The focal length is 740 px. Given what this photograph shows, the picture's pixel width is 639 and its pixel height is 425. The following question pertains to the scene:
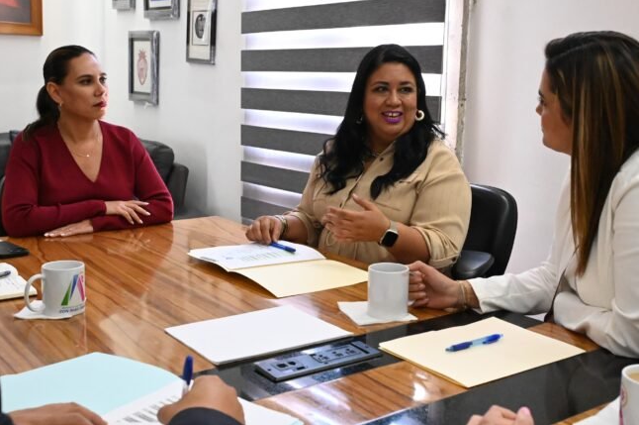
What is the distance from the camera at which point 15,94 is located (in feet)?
18.0

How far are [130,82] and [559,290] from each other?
4434 millimetres

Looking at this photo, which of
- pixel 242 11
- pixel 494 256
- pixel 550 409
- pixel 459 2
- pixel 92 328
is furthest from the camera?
pixel 242 11

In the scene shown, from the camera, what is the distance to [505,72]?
287cm

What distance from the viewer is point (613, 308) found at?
54.3 inches

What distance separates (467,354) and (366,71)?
138 cm

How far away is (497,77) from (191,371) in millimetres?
2155

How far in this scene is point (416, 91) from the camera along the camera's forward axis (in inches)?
96.9

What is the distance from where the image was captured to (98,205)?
2508 millimetres

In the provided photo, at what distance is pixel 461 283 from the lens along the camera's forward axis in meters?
1.64

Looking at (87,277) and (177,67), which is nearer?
(87,277)

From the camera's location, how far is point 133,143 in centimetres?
292

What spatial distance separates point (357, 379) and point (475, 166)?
1991mm

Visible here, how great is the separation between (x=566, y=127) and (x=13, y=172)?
1.87 meters

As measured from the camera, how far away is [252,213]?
4.43m

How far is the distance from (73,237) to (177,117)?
2769 millimetres

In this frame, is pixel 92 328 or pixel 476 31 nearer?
pixel 92 328

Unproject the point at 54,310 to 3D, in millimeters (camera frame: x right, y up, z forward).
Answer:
(-545, -202, 1546)

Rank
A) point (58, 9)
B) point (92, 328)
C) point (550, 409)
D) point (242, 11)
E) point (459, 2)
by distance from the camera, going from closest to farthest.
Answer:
1. point (550, 409)
2. point (92, 328)
3. point (459, 2)
4. point (242, 11)
5. point (58, 9)

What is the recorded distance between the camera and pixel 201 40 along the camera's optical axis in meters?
4.65

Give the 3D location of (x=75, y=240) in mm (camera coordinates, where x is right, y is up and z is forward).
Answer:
(-764, -86, 2343)

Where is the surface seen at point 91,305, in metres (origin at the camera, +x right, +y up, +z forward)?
(-0.50, -0.20, 1.63)

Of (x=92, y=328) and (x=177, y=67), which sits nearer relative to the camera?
(x=92, y=328)
